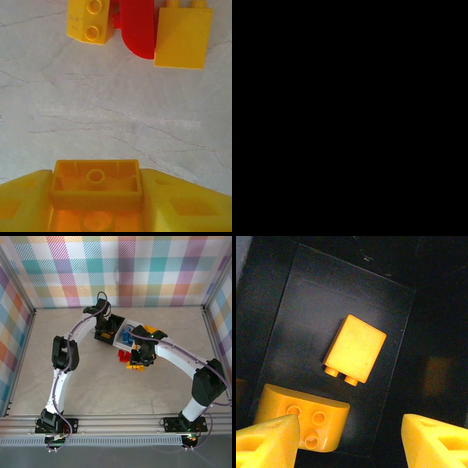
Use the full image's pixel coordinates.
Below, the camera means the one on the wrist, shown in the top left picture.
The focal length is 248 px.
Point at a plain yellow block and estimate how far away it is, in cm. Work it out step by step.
Location: (184, 37)
Endpoints: (179, 68), (186, 7)
Apparent size = √((186 − 179)² + (68 − 7)²) = 61 px
True size ≈ 3.9 cm
Depth = focal length × true size ÷ apparent size = 248 × 3.9 ÷ 61 = 15.9 cm
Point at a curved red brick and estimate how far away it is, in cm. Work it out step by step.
Location: (137, 16)
Endpoints: (113, 19), (154, 17)
Apparent size = √((154 − 113)² + (19 − 17)²) = 41 px
True size ≈ 2.4 cm
Depth = focal length × true size ÷ apparent size = 248 × 2.4 ÷ 41 = 14.5 cm
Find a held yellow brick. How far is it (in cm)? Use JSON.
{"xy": [95, 175], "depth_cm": 9.4}
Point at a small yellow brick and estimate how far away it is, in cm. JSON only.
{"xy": [90, 16], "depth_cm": 15.3}
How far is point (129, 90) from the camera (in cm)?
19.5
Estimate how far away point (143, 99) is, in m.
0.194
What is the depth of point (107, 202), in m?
0.086
